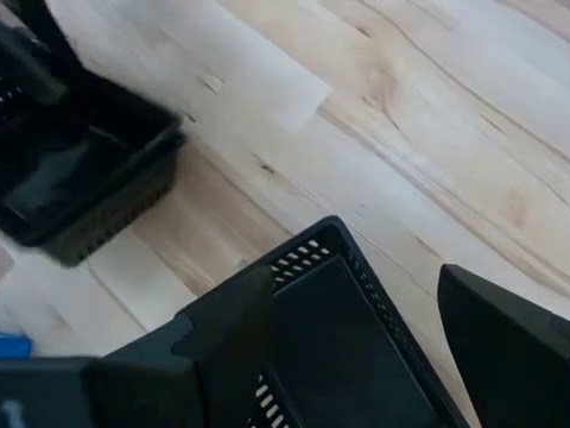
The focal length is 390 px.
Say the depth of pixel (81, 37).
34.7 centimetres
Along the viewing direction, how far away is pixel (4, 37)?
24.2 centimetres
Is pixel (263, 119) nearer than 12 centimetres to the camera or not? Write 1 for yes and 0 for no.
0
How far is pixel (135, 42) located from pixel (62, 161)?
11.3 centimetres
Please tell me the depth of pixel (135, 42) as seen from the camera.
32.9 centimetres
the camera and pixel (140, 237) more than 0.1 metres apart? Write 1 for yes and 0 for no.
1
